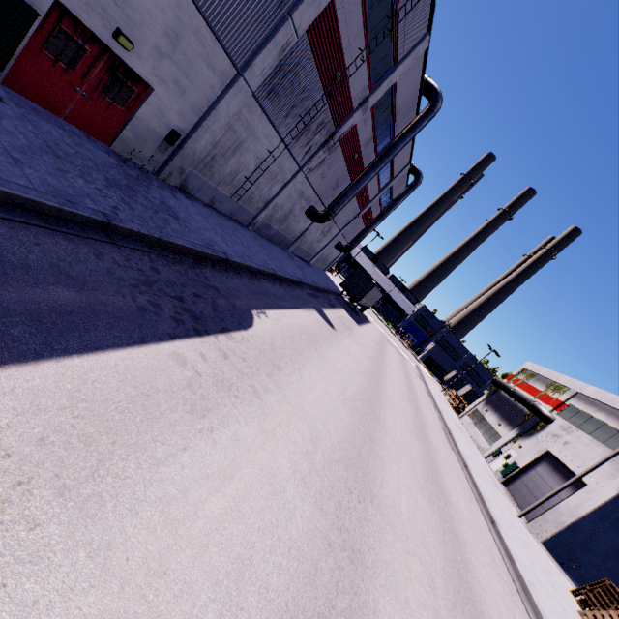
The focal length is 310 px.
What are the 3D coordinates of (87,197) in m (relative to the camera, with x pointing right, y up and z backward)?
(-4.76, 2.40, -6.64)

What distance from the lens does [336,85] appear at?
15039 millimetres

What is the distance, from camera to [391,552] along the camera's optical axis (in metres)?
6.23

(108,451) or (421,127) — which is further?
(421,127)

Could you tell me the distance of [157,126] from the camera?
1077 centimetres

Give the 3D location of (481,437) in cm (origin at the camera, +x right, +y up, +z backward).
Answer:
(1817, -1356, -3275)

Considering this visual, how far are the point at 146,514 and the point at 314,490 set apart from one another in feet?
10.9

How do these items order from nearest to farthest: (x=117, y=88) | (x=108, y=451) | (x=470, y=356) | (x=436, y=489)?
(x=108, y=451)
(x=117, y=88)
(x=436, y=489)
(x=470, y=356)

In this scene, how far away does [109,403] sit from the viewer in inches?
152

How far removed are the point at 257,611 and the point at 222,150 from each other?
49.0ft

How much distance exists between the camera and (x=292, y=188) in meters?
19.9

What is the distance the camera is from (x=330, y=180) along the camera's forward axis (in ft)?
76.1

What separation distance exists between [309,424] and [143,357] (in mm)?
4226

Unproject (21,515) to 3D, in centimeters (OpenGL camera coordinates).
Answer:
(-235, -169, -253)

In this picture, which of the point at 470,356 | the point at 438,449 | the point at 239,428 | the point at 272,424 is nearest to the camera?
the point at 239,428

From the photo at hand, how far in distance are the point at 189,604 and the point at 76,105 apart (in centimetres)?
1175

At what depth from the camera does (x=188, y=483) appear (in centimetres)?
389

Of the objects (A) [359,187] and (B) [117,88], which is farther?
(A) [359,187]

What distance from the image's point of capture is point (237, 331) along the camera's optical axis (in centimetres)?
821

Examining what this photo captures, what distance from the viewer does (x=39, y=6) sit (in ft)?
22.4

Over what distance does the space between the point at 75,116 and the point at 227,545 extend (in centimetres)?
1152

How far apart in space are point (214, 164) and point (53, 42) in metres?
6.76
